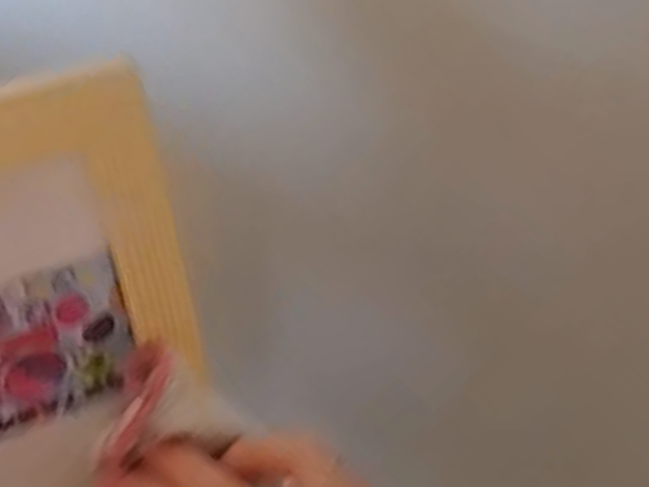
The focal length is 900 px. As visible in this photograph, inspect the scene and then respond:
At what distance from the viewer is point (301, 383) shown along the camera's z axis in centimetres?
82.7

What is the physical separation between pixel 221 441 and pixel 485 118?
0.568m

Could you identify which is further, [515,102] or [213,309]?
[213,309]

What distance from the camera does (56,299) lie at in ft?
0.879

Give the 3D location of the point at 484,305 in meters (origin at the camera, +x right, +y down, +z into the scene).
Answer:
(0.129, 0.051, 0.741)

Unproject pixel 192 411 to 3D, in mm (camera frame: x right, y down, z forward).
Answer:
(-40, 51, 271)

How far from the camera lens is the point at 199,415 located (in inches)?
10.71

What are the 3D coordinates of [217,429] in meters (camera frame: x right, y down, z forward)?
(-0.033, 0.057, 0.274)

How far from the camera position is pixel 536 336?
2.267 feet

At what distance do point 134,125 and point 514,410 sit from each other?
519mm

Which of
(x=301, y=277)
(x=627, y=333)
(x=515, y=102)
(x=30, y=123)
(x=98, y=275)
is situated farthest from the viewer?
(x=301, y=277)

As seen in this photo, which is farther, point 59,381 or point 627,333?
point 627,333

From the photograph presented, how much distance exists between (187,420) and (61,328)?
0.048m

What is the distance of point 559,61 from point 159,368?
0.569 m

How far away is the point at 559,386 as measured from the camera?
0.680 meters

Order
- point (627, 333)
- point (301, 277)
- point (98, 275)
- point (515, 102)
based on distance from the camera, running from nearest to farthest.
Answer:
point (98, 275) → point (627, 333) → point (515, 102) → point (301, 277)

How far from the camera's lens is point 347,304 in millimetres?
851

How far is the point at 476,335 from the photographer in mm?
756

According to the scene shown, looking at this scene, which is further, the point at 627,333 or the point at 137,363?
the point at 627,333

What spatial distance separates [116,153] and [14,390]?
80 millimetres

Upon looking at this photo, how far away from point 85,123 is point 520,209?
54.4cm

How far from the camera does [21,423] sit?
0.897 ft

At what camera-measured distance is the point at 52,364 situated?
27.3 cm
